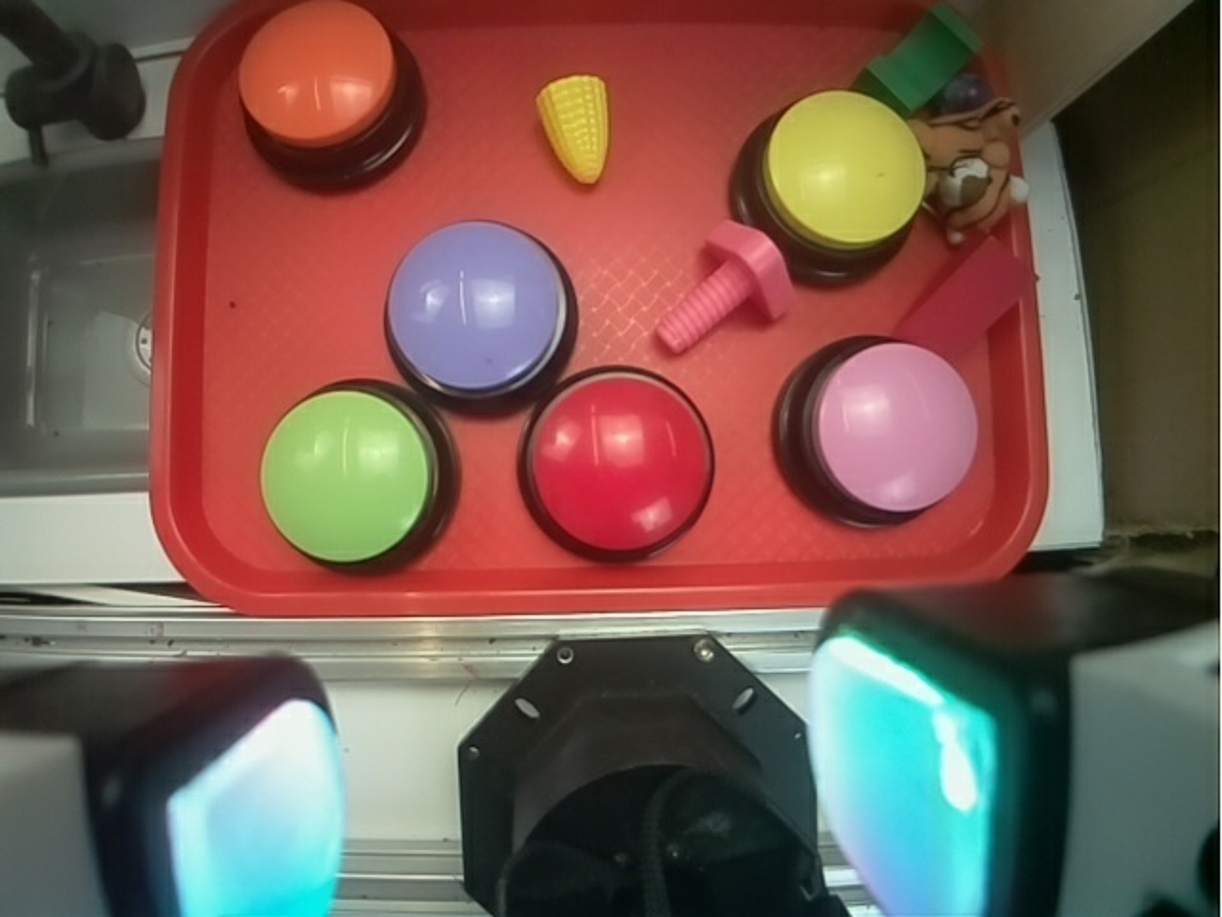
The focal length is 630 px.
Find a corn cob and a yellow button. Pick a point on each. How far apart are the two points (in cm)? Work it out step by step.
Corn cob: at (575, 127), depth ≈ 27.6 cm
Yellow button: at (842, 169), depth ≈ 26.3 cm
Offset in the image plane ≈ 11.7 cm
Depth offset = 27.6 - 26.3 = 1.3 cm
Straight-line distance = sqrt(offset in the image plane^2 + depth offset^2) = sqrt(11.7^2 + 1.3^2) = 11.8 cm
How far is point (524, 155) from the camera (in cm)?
30.0
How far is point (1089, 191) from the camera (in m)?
0.297
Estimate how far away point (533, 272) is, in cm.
26.8
